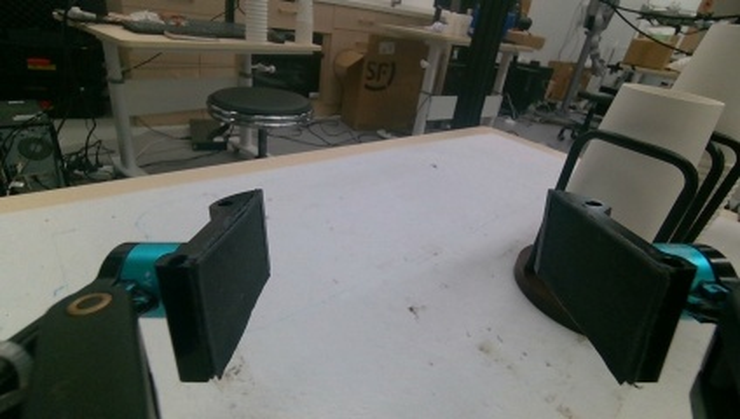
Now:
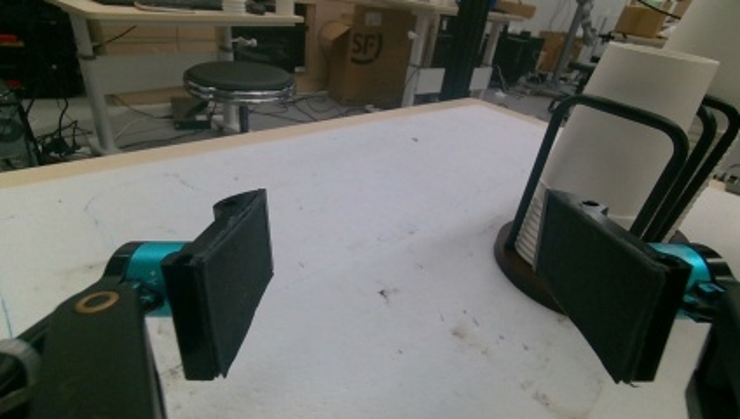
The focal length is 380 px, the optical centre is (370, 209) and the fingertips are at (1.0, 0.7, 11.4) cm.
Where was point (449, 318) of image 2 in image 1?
[475, 335]
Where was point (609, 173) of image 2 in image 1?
[625, 202]
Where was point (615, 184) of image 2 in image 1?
[630, 212]
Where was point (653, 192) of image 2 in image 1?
[666, 221]
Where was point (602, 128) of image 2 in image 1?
[618, 161]
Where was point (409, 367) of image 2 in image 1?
[440, 378]
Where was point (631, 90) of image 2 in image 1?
[643, 127]
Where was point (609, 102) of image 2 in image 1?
[624, 137]
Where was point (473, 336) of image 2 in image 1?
[498, 351]
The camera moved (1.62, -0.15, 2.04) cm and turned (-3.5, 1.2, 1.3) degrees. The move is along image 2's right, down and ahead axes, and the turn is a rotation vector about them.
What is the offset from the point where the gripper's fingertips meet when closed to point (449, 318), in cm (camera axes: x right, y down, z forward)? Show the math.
In image 1: (475, 335)
Lens distortion: small
With the camera's turn undone = (475, 335) rotated by (3.5, -1.2, -1.3) degrees = (467, 307)
Parallax in x = 467 - 449 = 18 px
Pixels from centre = 467 - 370 = 97 px
Depth = (focal length * move right - pixels from centre * move ahead) / parallax = (380 * 1.62 - 97 * 2.04) / 18 = (615.6 - 197.88) / 18 = 417.72 / 18 = 23.2 cm
Right of the camera = (x - centre x) * depth / focal length = (449 - 370) * 23.2 / 380 = 4.8 cm
Down from the camera = (y - centre y) * depth / focal length = (318 - 209) * 23.2 / 380 = 6.7 cm
Offset = (right, down, depth) - fingertips = (4.8, 6.7, 23.2) - (1.0, 0.7, 11.4) = (3.8, 6.0, 11.8) cm
Is that point where the fingertips would close? no
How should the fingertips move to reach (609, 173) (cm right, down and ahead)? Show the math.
In image 1: (625, 202)
Lens distortion: small
With the camera's turn undone = (625, 202) rotated by (3.5, -1.2, -1.3) degrees = (614, 173)
Parallax in x = 614 - 609 = 5 px, too small to triangulate
Estimated depth ≈ 21.9 cm
Right of the camera = (x - centre x) * depth / focal length = (609 - 370) * 21.9 / 380 = 13.8 cm
Down from the camera = (y - centre y) * depth / focal length = (173 - 209) * 21.9 / 380 = -2.1 cm
Offset = (right, down, depth) - fingertips = (13.8, -2.1, 21.9) - (1.0, 0.7, 11.4) = (12.8, -2.8, 10.5) cm
Is that point where the fingertips would close? no
